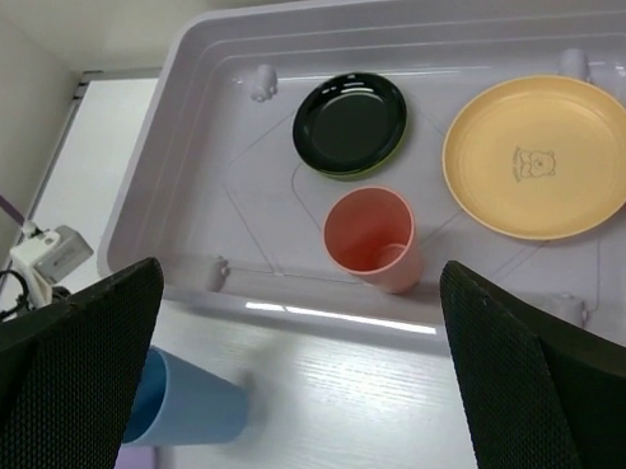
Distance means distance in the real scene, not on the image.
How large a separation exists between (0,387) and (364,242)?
45.1 centimetres

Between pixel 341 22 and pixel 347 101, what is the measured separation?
0.10 metres

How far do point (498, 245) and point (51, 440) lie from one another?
1.667 ft

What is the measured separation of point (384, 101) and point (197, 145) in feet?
0.88

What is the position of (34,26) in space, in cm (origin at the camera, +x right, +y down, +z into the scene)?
(-46.0, -34.5, 80.5)

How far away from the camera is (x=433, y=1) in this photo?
55.3cm

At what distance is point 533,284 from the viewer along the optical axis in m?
0.51

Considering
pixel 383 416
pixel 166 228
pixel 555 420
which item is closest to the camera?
pixel 555 420

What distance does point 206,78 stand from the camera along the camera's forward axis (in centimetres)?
71.3

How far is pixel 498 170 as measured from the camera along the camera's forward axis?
0.56 meters

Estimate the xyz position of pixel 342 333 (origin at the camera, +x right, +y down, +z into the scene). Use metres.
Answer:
(0.034, 0.111, 0.567)

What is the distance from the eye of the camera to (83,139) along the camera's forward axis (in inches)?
32.78

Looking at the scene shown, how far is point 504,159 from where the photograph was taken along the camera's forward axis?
1.838 ft

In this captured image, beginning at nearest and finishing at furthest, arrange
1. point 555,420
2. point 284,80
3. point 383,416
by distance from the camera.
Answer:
1. point 555,420
2. point 383,416
3. point 284,80

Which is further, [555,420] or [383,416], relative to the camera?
[383,416]

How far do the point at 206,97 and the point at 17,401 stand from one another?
2.240 feet

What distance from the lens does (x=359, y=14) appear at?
59.4 cm

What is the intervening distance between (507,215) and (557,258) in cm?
6.7

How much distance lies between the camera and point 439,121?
0.61m

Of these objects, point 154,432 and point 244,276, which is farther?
point 244,276

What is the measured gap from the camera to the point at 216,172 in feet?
2.31

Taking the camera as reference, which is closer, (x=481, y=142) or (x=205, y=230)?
(x=481, y=142)

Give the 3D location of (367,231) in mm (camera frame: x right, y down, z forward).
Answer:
(55, -3, 512)
